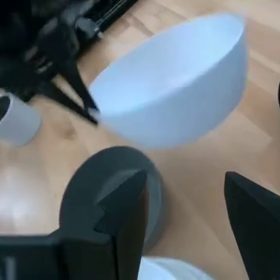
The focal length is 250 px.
How far do you have to raise or lower the gripper, in its own frame, to point straight at the tilted white bowl at (x=169, y=78) (cm)? Roughly is fine. up by 2 centimetres
How far is the tilted white bowl at (x=169, y=78) laterally from where the fingertips are (cm)? Roughly is fine. left by 1 centimetre
How far does the tilted white bowl at (x=169, y=78) lie from the point of view of this shot (cm)? Roughly is fine. 29 centimetres
